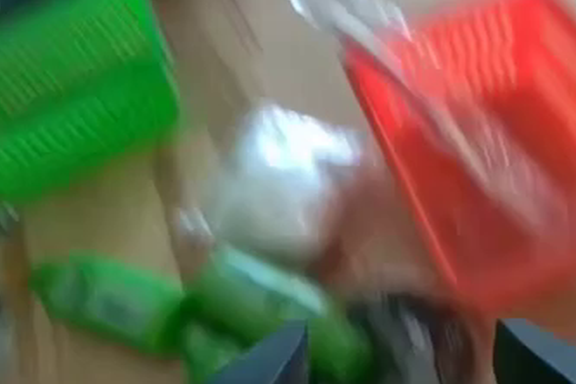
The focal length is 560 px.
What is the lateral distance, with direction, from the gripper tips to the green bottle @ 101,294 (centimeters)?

Left by 14.0 cm.

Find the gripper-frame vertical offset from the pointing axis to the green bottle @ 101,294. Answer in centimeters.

Down by 6.9 cm.

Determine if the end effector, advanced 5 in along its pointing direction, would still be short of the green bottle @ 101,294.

Yes.

